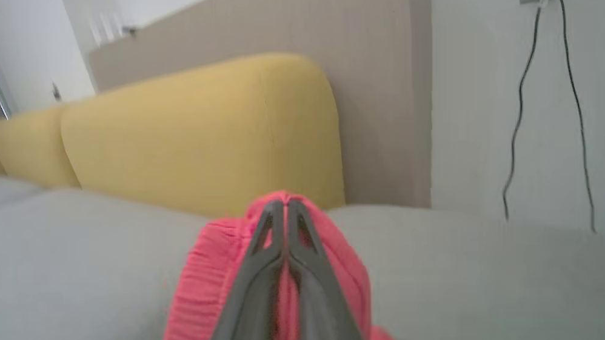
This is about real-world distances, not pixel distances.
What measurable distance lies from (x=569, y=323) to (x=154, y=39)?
1.340 meters

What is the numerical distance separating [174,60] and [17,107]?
209.3 cm

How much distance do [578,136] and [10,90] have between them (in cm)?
334.0

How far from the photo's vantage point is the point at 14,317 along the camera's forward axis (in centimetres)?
40.3

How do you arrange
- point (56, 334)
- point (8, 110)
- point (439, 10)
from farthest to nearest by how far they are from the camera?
point (8, 110) → point (439, 10) → point (56, 334)

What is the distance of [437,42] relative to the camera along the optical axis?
87.6 cm

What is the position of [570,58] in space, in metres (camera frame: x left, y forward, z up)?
(-0.649, 0.740, 0.270)

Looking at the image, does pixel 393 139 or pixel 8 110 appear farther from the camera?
pixel 8 110

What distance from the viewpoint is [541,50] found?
765 millimetres

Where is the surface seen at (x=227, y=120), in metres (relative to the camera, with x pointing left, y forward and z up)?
(0.158, 0.624, 0.103)

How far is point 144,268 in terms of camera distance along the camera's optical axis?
19.56 inches

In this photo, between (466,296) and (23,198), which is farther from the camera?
(23,198)

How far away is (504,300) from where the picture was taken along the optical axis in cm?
31.6

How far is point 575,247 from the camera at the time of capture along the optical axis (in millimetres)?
392

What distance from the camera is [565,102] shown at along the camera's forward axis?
0.773 metres

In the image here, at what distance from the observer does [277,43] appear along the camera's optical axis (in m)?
0.851

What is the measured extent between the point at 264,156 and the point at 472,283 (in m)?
0.420

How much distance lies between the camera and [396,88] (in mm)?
739

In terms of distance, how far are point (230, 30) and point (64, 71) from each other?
4.149ft

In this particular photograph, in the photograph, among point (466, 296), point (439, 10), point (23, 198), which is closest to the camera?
point (466, 296)

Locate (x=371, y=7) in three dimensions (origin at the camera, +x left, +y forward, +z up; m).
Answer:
(-0.158, 0.700, 0.370)

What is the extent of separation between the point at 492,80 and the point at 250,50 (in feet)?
2.255

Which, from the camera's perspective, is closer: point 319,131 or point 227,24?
point 319,131
